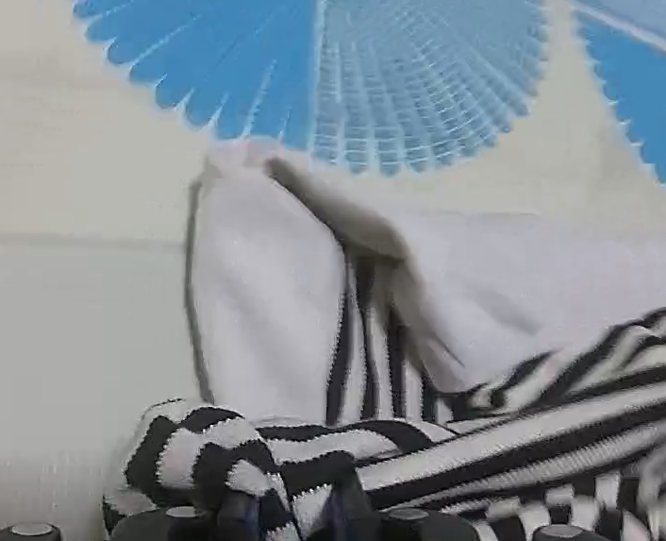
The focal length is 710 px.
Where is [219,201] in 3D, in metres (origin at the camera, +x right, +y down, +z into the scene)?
(-0.041, -0.025, 0.255)

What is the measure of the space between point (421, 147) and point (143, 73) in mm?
124

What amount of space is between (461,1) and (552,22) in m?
0.065

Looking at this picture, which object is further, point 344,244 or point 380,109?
point 380,109

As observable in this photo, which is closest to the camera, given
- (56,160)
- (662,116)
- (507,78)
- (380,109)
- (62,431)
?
(62,431)

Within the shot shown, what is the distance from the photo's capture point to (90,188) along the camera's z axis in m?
0.245

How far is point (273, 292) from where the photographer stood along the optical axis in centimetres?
24.5

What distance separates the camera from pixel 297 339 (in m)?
0.239

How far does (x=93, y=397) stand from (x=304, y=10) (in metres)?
0.199

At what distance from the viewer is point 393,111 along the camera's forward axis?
31.1 cm

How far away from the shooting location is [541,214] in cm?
32.2

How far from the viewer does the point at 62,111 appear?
0.251 m

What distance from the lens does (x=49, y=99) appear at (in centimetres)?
25.0

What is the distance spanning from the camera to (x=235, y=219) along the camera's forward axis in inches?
9.95

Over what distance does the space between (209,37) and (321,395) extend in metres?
0.160

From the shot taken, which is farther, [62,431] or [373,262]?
[373,262]

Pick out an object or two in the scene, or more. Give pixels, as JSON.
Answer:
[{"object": "small black-and-white striped garment", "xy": [645, 436]}]

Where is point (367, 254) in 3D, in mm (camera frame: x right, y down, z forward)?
(12, -6, 254)
